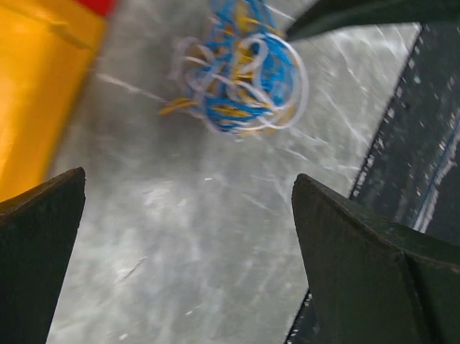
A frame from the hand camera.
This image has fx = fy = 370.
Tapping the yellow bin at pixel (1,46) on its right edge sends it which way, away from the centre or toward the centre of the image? away from the centre
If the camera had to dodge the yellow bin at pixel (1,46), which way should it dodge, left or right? right
